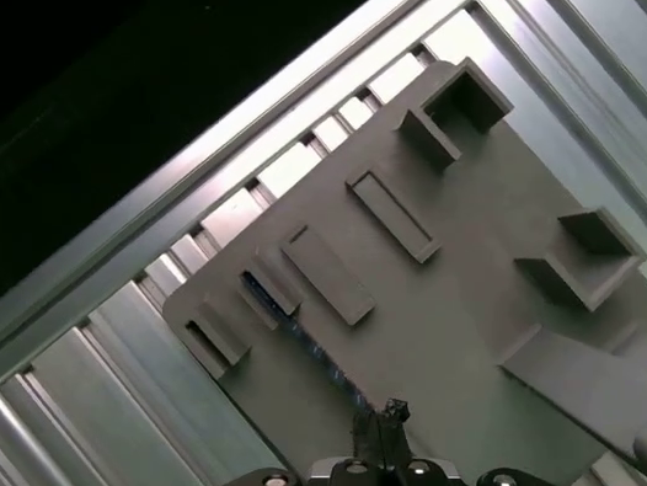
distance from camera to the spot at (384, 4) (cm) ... 27
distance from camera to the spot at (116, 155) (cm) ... 108
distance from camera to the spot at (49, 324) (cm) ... 27
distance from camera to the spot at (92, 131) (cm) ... 108
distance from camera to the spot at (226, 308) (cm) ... 26
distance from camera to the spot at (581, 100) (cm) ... 26
